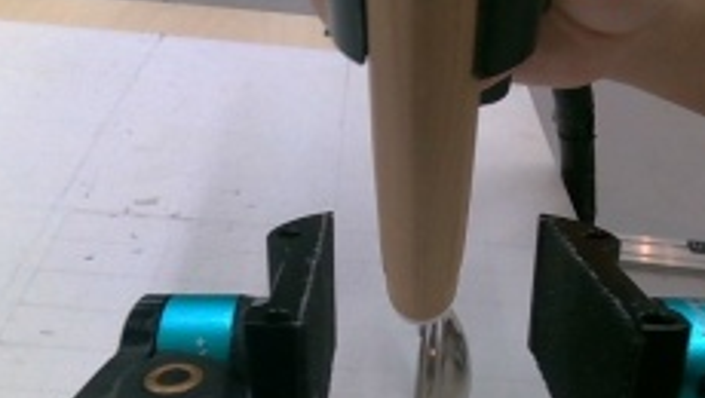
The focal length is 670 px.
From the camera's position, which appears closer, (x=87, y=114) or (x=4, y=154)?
(x=4, y=154)

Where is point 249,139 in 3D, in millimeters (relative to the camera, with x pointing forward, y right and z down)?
(367, -56, -32)

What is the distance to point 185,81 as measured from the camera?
414 millimetres

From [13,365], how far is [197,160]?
0.142m

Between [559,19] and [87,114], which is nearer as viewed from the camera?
[559,19]

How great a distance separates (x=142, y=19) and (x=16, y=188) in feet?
0.756

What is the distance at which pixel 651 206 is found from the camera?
153.0 centimetres

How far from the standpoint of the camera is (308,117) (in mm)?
391

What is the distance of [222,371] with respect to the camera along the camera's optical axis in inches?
2.72

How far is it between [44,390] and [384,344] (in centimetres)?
12.3

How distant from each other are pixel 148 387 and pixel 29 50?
1.381 ft

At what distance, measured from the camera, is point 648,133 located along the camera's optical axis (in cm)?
181.6

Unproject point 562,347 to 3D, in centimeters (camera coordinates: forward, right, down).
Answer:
(9.6, 3.1, 2.2)

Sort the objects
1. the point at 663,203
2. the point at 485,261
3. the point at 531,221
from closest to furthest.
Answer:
the point at 485,261
the point at 531,221
the point at 663,203

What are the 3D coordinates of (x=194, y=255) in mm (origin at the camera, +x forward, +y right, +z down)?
(289, -68, 25)

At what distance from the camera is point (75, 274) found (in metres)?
0.274

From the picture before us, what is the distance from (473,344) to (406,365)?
31 millimetres

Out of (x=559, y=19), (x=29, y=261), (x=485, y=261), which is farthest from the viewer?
(x=485, y=261)

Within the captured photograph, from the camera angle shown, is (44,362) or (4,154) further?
(4,154)

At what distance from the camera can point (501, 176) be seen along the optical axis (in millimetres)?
360

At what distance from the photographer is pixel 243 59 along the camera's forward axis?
0.444 meters

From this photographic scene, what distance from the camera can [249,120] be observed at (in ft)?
1.256

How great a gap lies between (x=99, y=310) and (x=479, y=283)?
0.517 ft
